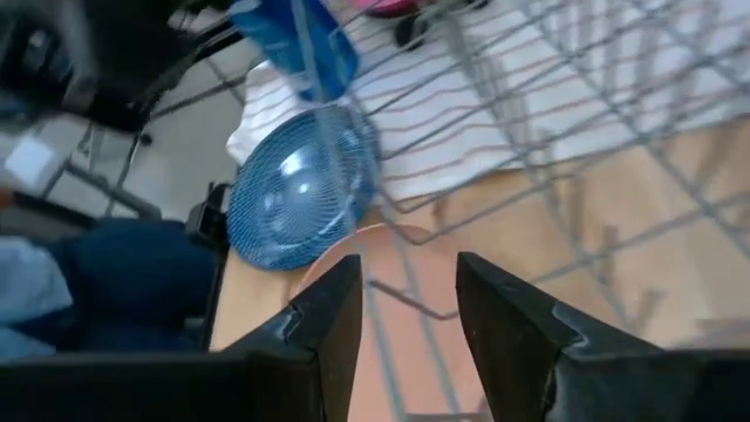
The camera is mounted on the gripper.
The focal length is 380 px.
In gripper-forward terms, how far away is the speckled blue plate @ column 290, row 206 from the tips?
Close to 342 millimeters.
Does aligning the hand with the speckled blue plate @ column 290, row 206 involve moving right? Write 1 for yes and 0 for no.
0
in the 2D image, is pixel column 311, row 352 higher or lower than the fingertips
Pixel column 311, row 352 is lower in the 2D image.
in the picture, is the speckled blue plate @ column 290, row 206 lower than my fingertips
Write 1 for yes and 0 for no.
0.
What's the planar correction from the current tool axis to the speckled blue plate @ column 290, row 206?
Shift 111 millimeters left and 106 millimeters down.
